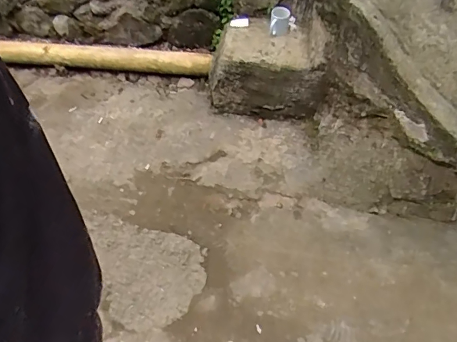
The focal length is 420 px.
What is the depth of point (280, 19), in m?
1.856
